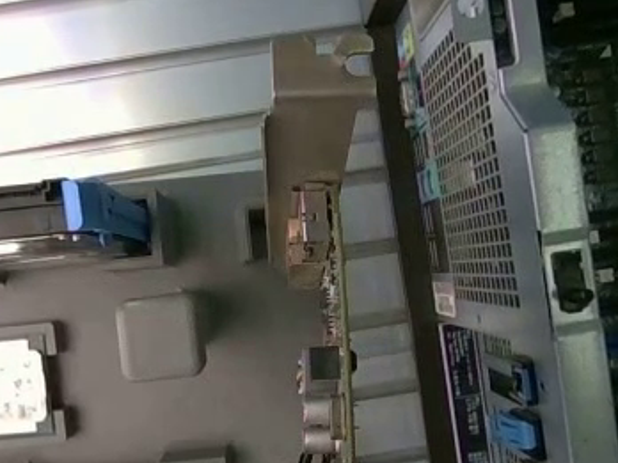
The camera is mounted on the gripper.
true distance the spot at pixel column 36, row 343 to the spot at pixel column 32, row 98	0.135 meters
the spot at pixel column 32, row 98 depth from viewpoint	0.389 meters
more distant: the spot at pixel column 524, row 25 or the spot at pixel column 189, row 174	the spot at pixel column 189, row 174
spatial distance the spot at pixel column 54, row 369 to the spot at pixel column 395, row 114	0.230 meters
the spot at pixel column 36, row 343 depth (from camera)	0.361 meters
